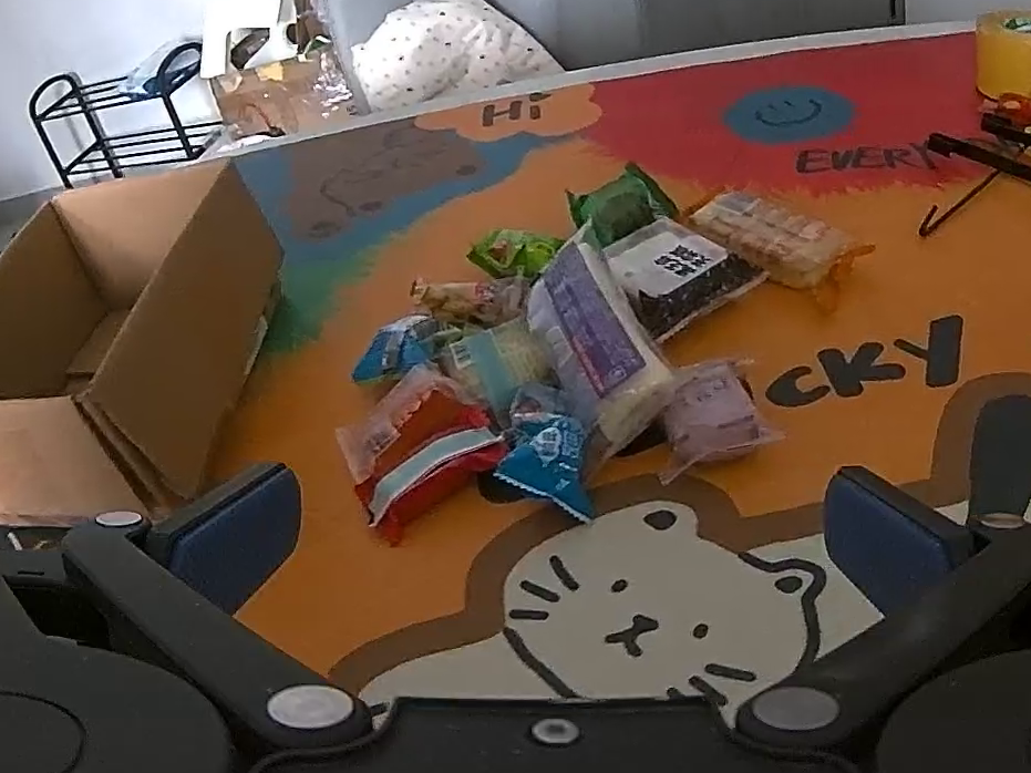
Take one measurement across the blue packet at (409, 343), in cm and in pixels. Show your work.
Real size ~ 5.0 cm
Endpoints: (356, 363), (445, 330)
Apparent size = sqrt((445 - 356)**2 + (363 - 330)**2) = 95 px
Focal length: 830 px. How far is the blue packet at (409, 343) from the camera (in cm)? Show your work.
Distance = focal length * real size / apparent size = 830 * 5.0 / 95 = 43.7 cm
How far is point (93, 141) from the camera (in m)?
2.432
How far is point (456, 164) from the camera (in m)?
0.618
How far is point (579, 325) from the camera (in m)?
0.376
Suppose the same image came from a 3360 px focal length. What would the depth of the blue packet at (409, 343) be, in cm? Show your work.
Distance = focal length * real size / apparent size = 3360 * 5.0 / 95 = 176.8 cm
